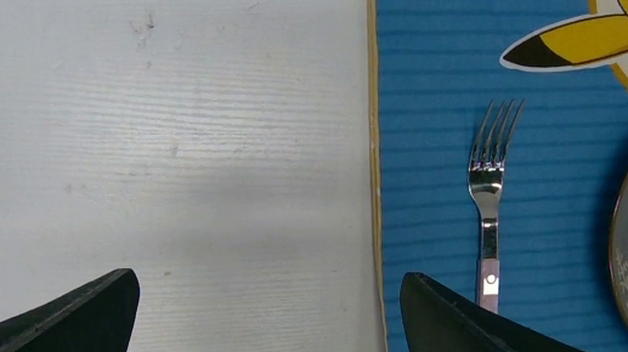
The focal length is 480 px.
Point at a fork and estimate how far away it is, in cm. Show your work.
Pixel: (488, 196)
Opposite edges: (477, 285), (498, 105)
Apparent span = sqrt((498 - 477)^2 + (285 - 105)^2) = 181 px
Real span: about 11.4 cm
Depth = focal length * real span / apparent span = 480 * 11.4 / 181 = 30.2 cm
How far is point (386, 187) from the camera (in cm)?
28.8
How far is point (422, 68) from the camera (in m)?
0.283
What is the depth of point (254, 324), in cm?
29.6
